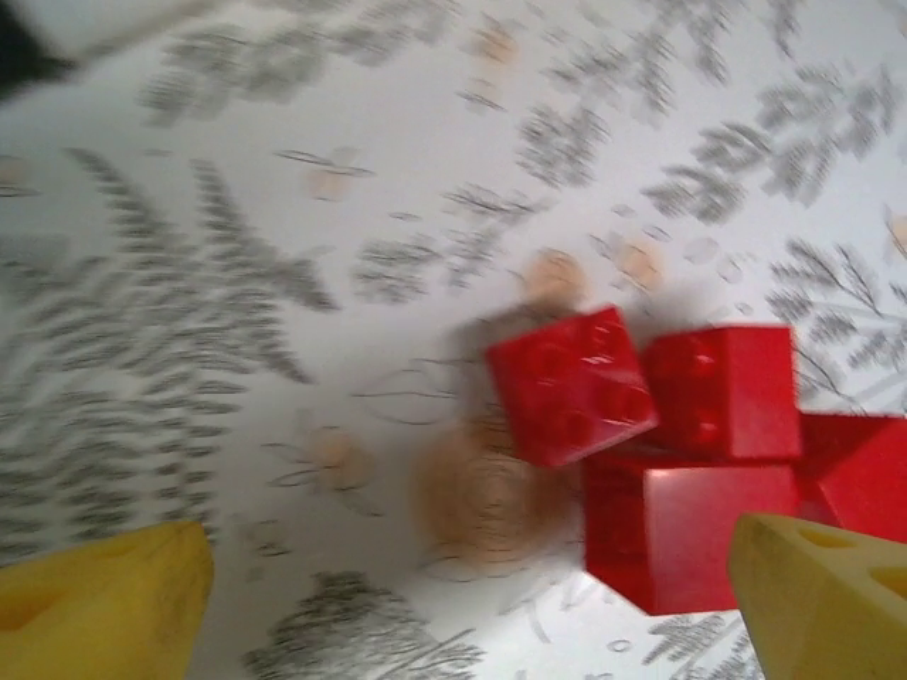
On the screen, which way vertically is the red lego @ column 569, row 378 from the fern-printed table cover @ column 278, row 218? Up or down? Answer: down
Given that the fern-printed table cover @ column 278, row 218 won't move, must the red lego @ column 569, row 378 go left or right to reach it? Answer: left
If the camera-carrying gripper advances 30 mm, do the fingertips travel past the point even with the red lego @ column 569, row 378? (yes/no) Answer: no
